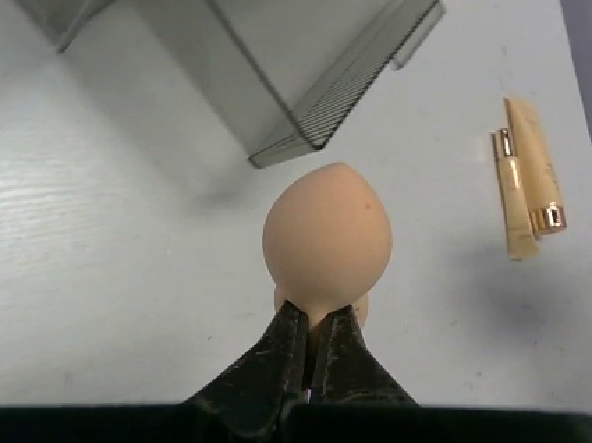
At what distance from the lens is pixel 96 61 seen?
0.303 meters

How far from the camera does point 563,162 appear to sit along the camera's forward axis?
0.608 m

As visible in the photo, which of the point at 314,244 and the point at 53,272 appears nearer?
the point at 314,244

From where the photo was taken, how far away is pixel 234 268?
33.0cm

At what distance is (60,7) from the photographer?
0.888 feet

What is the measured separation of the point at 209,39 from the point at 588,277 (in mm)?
540

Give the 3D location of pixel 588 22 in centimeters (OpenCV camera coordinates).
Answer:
(38.8, -26.4, 70.5)

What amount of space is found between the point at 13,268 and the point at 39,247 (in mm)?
15

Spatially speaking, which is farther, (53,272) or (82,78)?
(82,78)

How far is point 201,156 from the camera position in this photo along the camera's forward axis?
33.0cm

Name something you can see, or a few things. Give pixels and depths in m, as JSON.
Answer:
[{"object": "drawer box", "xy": [325, 38], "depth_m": 0.410}, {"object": "peach sponge", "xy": [326, 233], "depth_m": 0.127}]

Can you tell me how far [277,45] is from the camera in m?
0.381

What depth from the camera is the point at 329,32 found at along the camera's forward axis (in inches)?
16.30

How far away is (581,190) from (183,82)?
0.505 metres

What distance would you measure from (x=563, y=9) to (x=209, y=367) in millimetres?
695

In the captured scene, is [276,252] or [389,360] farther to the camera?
[389,360]

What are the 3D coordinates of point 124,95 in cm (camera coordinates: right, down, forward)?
(-9.2, -6.8, 30.9)

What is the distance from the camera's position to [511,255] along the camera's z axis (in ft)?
1.672
